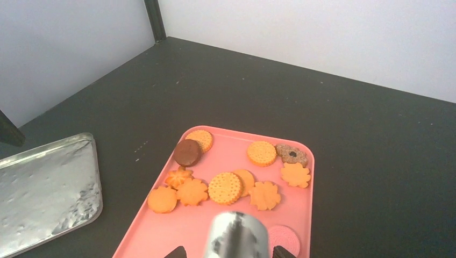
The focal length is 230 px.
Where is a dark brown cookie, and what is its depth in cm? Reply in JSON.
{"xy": [187, 150], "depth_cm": 36.5}
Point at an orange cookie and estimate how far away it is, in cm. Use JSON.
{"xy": [295, 174], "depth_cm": 33.6}
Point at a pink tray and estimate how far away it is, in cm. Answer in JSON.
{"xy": [158, 232], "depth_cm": 30.0}
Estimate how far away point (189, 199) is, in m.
0.316
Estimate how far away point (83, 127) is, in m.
0.458
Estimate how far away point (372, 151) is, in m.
0.373
